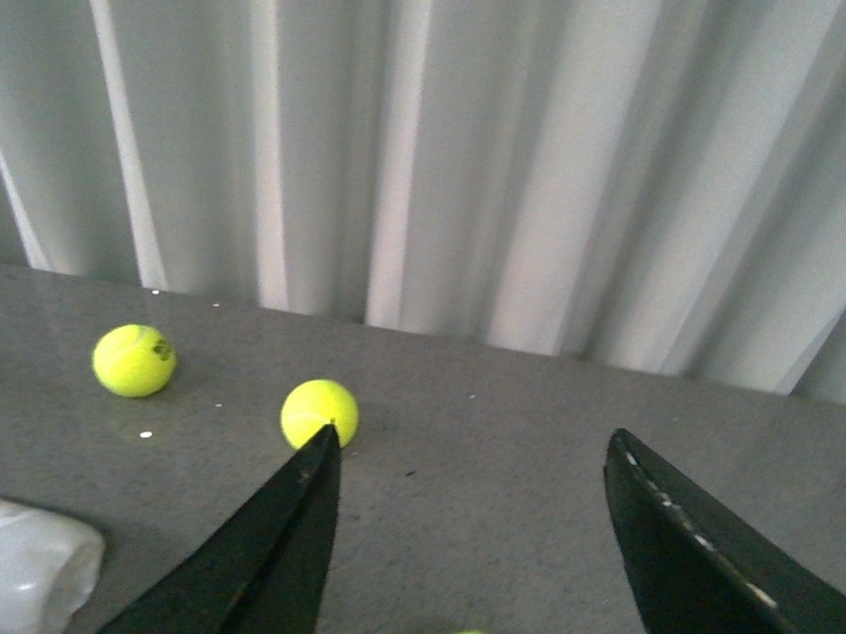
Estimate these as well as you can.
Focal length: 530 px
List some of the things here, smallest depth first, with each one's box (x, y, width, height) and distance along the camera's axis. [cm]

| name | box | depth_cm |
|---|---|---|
| white plastic bottle | [0, 499, 104, 135] | 31.1 |
| yellow tennis ball | [280, 379, 78, 70] | 45.0 |
| yellow tennis ball | [93, 325, 83, 73] | 47.8 |
| white curtain | [0, 0, 846, 402] | 57.7 |

